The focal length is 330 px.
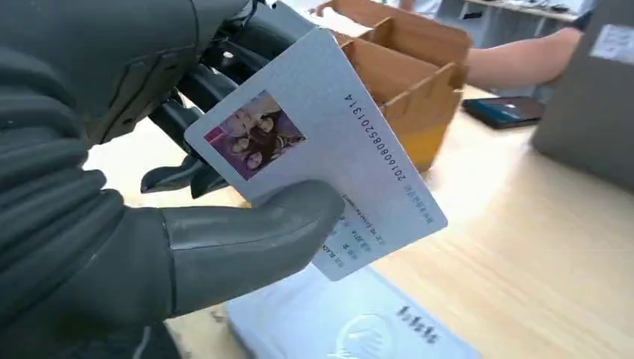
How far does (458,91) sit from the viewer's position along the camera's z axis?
11.13 inches

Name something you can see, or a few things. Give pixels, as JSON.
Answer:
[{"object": "white card", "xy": [322, 149]}, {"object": "cardboard organiser", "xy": [404, 67]}]
